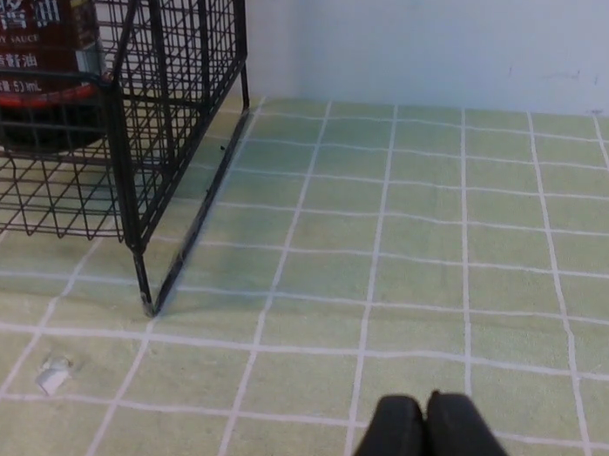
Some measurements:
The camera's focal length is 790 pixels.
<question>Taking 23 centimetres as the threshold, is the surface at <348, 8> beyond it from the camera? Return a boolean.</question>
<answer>True</answer>
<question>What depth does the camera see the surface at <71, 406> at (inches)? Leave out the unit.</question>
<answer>13.7</answer>
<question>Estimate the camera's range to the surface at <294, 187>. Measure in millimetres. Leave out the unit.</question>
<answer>495</answer>
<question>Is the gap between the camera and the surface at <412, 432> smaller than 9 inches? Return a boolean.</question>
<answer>True</answer>
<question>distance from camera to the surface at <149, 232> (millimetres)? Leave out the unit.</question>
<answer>387</answer>
